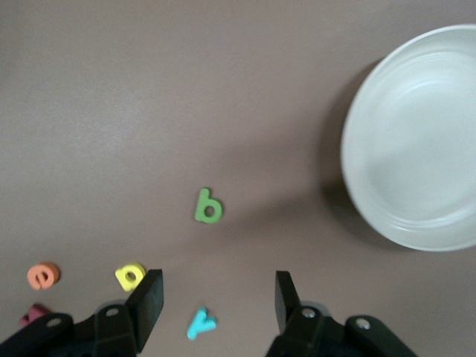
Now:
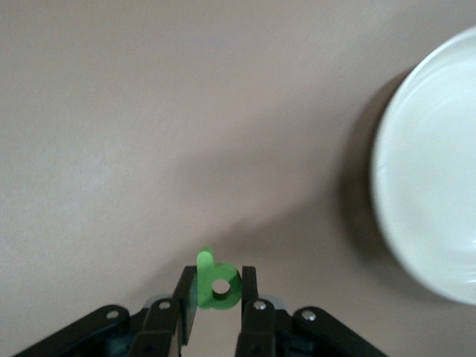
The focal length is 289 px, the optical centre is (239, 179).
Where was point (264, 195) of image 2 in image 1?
[256, 142]
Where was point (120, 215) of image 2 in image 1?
[144, 142]
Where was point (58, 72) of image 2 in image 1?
[109, 23]
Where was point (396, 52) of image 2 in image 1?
[379, 41]
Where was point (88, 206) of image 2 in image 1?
[121, 131]
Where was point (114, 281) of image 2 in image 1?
[134, 191]
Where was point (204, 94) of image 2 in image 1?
[219, 55]
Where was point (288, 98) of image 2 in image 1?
[285, 68]
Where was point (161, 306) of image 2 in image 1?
on the gripper
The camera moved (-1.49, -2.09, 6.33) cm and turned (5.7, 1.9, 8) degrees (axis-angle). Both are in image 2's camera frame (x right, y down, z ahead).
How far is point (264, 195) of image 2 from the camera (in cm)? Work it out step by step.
Match in image 1: (256, 142)
Lens distortion: small
With the camera's turn undone = (256, 142) rotated by (-5.7, -1.9, -8) degrees = (243, 170)
Disparity in y = 170 - 195 = -25 px
Pixels from centre = 170 - 179 = -9 px
Depth = (focal length × move down - pixels from centre × move ahead) / disparity = (289 × (-2.09) - (-9) × 6.33) / (-25) = (-604.01 - (-56.97)) / (-25) = -547.04 / (-25) = 21.9 cm
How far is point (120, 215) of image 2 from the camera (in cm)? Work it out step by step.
Match in image 1: (144, 142)
Lens distortion: small
With the camera's turn undone = (144, 142) rotated by (-5.7, -1.9, -8) degrees = (132, 185)
Disparity in y = 185 - 215 = -30 px
Pixels from centre = 185 - 179 = 6 px
Depth = (focal length × move down - pixels from centre × move ahead) / disparity = (289 × (-2.09) - 6 × 6.33) / (-30) = (-604.01 - 37.98) / (-30) = -641.99 / (-30) = 21.4 cm
